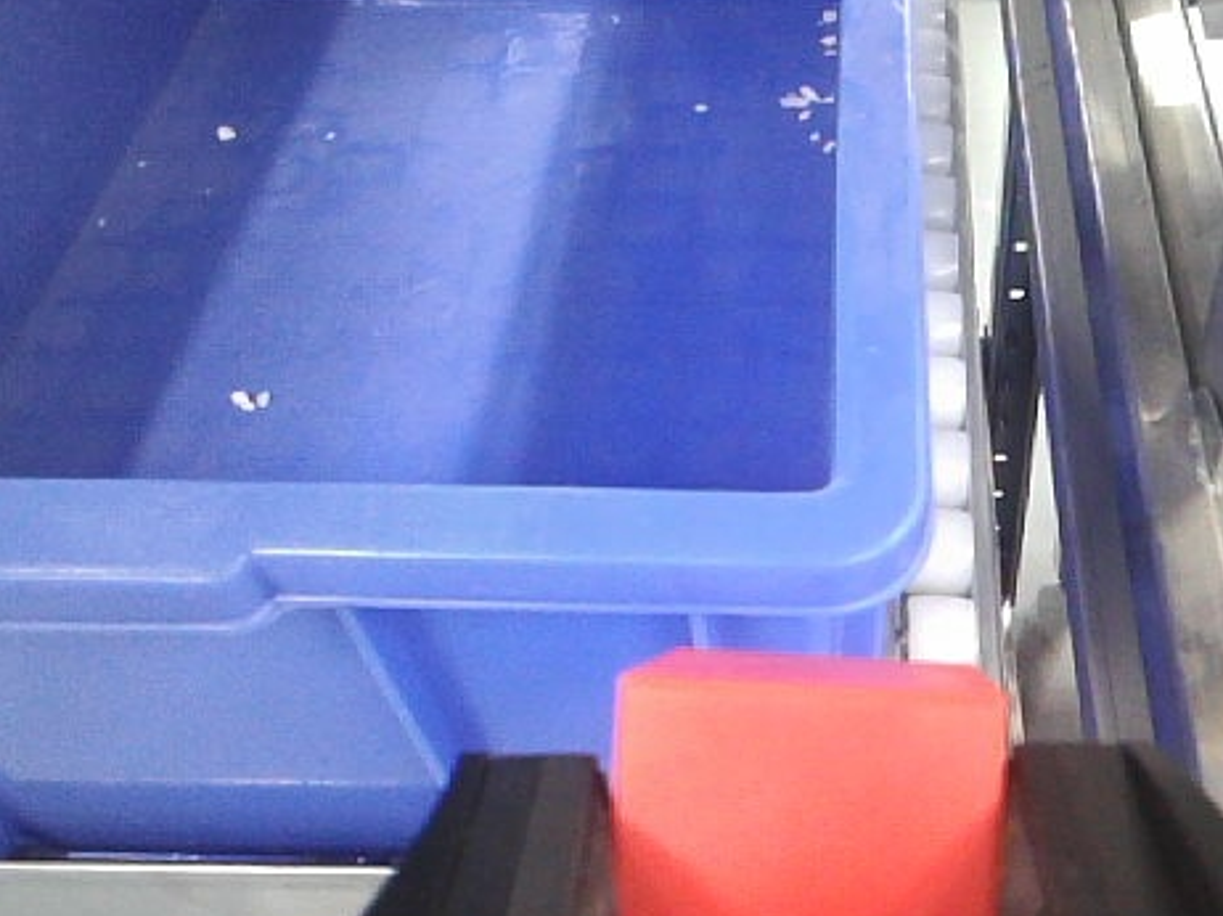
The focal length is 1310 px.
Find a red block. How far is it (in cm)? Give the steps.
Pixel: (806, 803)
Endpoints: (619, 864), (997, 878)
Size in the image = sqrt((997 - 619)^2 + (878 - 864)^2) = 378 px
Actual size: about 3.2 cm
Distance = focal length * actual size / size in the image = 1310 * 3.2 / 378 = 11.1 cm
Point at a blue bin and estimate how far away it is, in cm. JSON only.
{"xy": [440, 342], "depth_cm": 51.1}
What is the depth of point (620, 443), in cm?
47.7
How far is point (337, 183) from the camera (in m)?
0.573
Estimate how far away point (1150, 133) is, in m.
0.571
